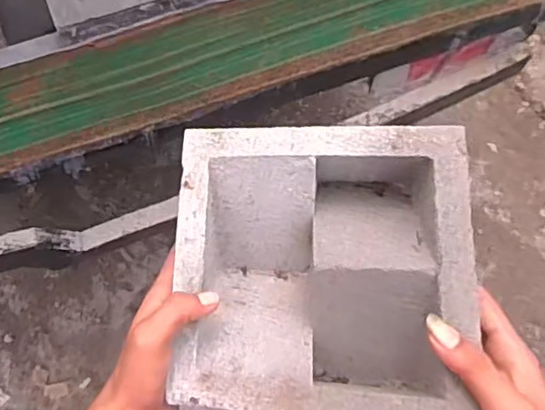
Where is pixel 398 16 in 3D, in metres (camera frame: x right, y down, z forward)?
(0.185, -0.291, 0.943)

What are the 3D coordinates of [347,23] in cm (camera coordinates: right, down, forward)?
(10.6, -27.4, 90.8)

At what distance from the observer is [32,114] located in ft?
2.544

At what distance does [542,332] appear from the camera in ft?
5.375

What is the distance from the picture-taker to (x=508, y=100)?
6.206ft

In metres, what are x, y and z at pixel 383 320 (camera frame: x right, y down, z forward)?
(0.072, 0.079, 0.438)

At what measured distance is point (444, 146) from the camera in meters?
0.435

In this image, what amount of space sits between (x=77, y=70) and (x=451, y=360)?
556mm

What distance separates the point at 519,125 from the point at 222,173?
1.612 metres

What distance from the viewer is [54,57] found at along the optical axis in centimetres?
68.6

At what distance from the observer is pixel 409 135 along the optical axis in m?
0.440

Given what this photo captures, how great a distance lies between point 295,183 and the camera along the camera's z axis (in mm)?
454

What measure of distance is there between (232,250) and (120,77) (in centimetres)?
40.0

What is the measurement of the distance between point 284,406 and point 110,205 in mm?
1349

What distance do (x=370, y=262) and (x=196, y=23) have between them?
1.519ft

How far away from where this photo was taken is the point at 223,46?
821 millimetres

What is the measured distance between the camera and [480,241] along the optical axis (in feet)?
5.639

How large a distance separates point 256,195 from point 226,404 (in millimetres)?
152
